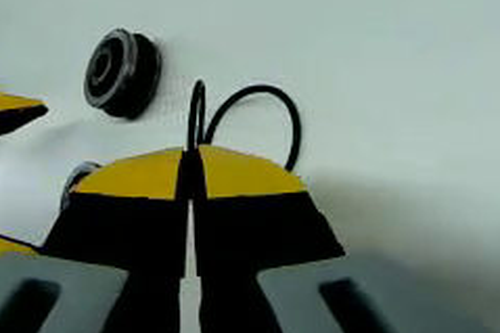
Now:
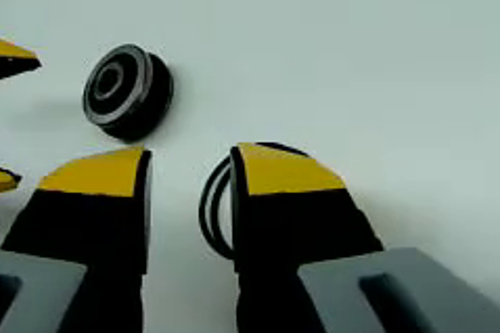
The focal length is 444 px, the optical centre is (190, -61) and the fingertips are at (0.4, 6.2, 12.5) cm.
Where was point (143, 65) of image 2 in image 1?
[128, 45]
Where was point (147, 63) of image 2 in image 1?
[131, 42]
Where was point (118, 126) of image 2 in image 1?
[113, 104]
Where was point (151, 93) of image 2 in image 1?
[138, 68]
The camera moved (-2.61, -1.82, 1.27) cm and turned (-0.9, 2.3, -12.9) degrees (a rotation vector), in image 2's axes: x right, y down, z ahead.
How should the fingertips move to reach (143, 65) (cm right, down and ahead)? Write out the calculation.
In image 1: (128, 45)
Lens distortion: small
Corrected for the turn = (128, 45) rotated by (0.9, -2.3, 12.9) degrees = (89, 20)
Parallax in x = 89 - 143 = -54 px
Pixels from centre = 89 - 190 = -101 px
Depth = (focal length * move right - pixels from centre * move ahead) / parallax = (444 * (-2.61) - (-101) * 1.27) / (-54) = (-1158.84 - (-128.27)) / (-54) = -1030.57 / (-54) = 19.1 cm
Right of the camera ≈ -2.1 cm
Down from the camera ≈ 5.6 cm
From the fingertips = (right, down, depth) - fingertips = (-2.1, 5.6, 19.1) - (0.4, 6.2, 12.5) = (-2.5, -0.6, 6.6) cm
Is that point where the fingertips would close? no
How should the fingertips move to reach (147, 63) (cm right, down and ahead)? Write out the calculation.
In image 1: (131, 42)
Lens distortion: small
Corrected for the turn = (131, 42) rotated by (0.9, -2.3, 12.9) degrees = (92, 18)
Parallax in x = 92 - 147 = -55 px
Pixels from centre = 92 - 190 = -98 px
Depth = (focal length * move right - pixels from centre * move ahead) / parallax = (444 * (-2.61) - (-98) * 1.27) / (-55) = (-1158.84 - (-124.46)) / (-55) = -1034.38 / (-55) = 18.8 cm
Right of the camera ≈ -1.9 cm
Down from the camera ≈ 5.5 cm
From the fingertips = (right, down, depth) - fingertips = (-1.9, 5.5, 18.8) - (0.4, 6.2, 12.5) = (-2.3, -0.7, 6.3) cm
Is that point where the fingertips would close? no
